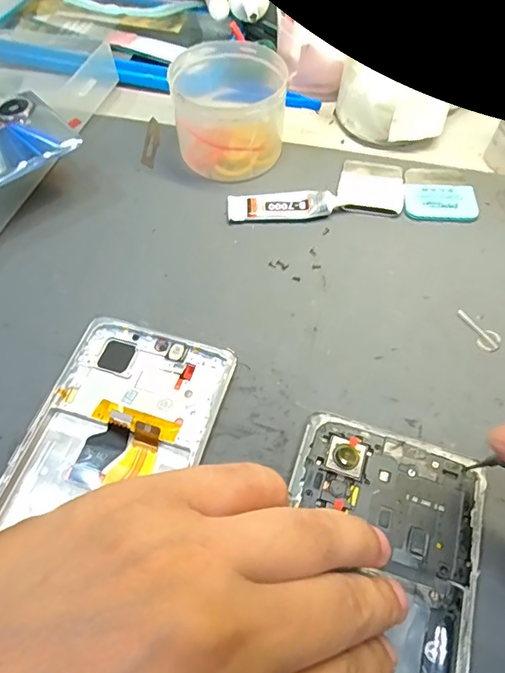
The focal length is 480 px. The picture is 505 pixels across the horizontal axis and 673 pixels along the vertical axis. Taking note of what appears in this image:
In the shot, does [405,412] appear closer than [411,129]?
Yes

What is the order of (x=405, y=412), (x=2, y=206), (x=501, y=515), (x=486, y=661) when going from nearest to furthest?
(x=486, y=661) → (x=501, y=515) → (x=405, y=412) → (x=2, y=206)

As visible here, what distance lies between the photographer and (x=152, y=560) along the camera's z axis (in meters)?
0.099

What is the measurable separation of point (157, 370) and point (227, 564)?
12.1 cm

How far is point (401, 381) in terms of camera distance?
0.713 ft

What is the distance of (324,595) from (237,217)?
19.7cm

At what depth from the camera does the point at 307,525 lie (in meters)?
0.125

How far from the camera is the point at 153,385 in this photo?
213 millimetres

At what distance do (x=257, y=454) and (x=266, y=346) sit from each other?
5.2 centimetres

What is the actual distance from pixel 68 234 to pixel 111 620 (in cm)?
21.3

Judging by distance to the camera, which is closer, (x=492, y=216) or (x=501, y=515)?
(x=501, y=515)

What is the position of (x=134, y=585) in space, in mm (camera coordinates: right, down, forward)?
(-24, 50, 96)

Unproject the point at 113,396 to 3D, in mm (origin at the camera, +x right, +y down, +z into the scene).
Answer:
(-60, 26, 210)

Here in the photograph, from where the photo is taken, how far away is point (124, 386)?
21.3 centimetres

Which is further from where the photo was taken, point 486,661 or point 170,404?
point 170,404

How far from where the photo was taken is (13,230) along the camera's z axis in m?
0.263

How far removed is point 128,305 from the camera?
237mm

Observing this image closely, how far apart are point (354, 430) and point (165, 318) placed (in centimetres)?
10.3

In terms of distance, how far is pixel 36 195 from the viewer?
0.278 m

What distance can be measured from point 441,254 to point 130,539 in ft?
0.714

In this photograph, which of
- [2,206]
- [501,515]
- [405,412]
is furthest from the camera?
[2,206]

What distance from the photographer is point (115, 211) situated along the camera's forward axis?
27.1cm

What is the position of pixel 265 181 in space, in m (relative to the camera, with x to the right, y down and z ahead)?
(0.007, -0.091, 0.282)
